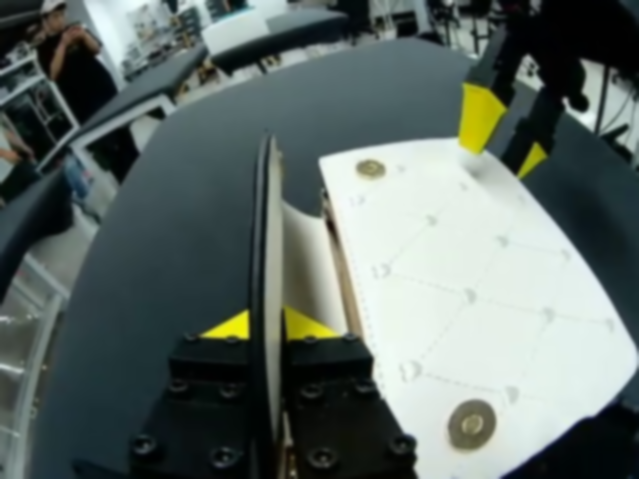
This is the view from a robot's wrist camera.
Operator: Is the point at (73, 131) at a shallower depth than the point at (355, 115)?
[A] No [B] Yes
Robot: A
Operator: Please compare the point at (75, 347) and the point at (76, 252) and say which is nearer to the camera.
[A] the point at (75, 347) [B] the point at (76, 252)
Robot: A
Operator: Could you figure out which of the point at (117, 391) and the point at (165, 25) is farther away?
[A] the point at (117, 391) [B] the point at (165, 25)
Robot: B
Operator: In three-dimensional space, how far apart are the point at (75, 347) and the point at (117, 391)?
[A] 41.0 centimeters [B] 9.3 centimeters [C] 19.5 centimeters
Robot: B
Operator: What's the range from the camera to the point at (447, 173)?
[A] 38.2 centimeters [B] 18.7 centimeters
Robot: B
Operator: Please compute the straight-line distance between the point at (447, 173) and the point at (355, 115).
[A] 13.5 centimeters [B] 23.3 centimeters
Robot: B
